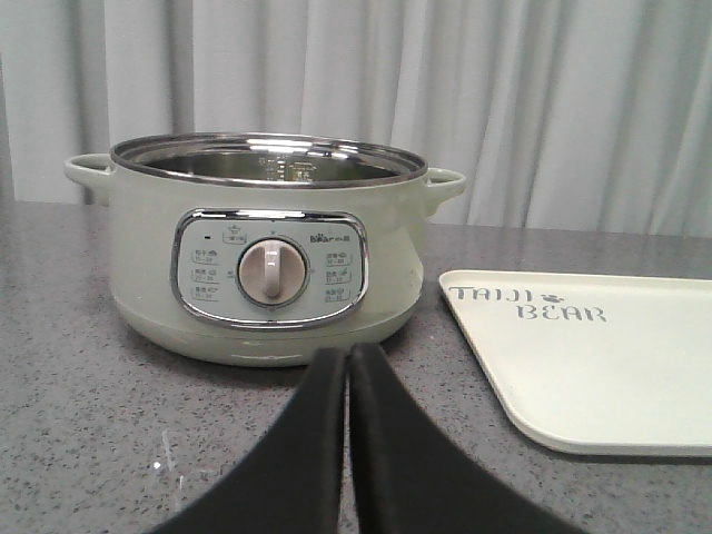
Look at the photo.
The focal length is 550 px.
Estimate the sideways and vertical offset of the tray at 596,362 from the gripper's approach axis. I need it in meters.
0.191 m to the right; 0.159 m down
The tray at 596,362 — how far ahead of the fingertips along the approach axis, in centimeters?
24.5 cm
